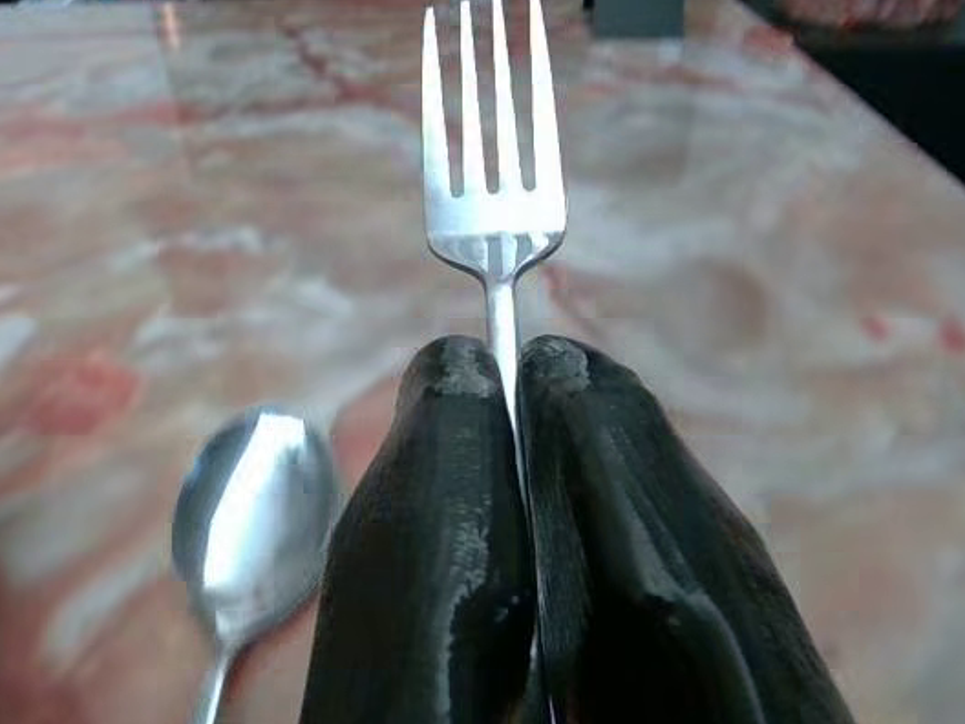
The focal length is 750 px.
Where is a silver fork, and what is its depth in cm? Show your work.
Position in the image: (487, 233)
Endpoints: (426, 229), (566, 213)
Size in the image = sqrt((566 - 426)**2 + (229 - 213)**2) = 141 px
Physical size ~ 2.2 cm
Distance = focal length * physical size / size in the image = 750 * 2.2 / 141 = 11.7 cm
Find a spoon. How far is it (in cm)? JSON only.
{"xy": [258, 496], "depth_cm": 15.7}
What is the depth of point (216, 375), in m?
0.22
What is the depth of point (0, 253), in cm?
29.4
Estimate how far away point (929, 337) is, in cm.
22.4
